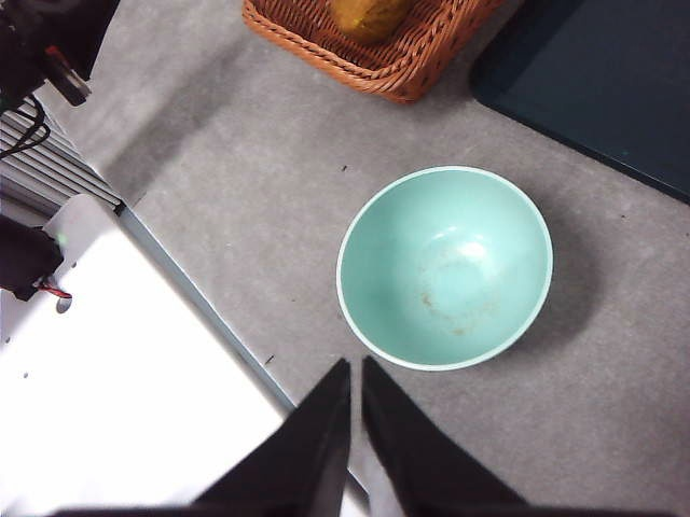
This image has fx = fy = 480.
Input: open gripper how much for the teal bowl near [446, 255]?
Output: 120 millimeters or so.
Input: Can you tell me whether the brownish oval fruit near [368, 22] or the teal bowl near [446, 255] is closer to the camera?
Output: The teal bowl.
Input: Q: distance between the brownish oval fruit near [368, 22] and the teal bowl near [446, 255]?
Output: roughly 195 millimeters
